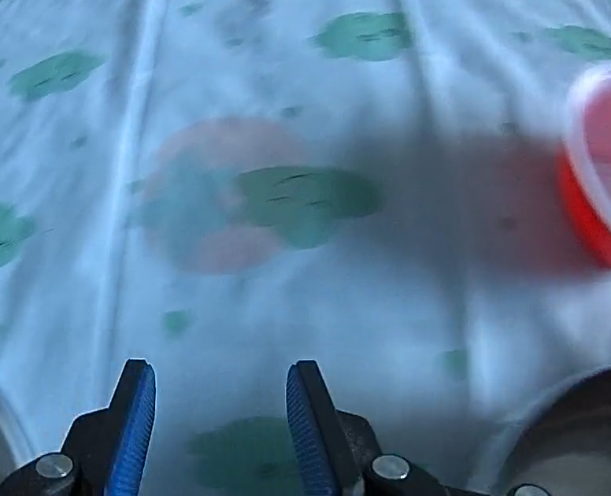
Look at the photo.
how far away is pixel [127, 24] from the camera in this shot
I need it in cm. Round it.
~29 cm
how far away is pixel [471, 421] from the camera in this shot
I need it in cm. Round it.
~19 cm
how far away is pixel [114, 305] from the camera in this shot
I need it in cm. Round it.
~21 cm
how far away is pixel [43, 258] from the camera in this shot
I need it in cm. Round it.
~23 cm
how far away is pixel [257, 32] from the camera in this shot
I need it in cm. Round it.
~28 cm
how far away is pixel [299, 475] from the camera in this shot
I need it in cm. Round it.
~18 cm
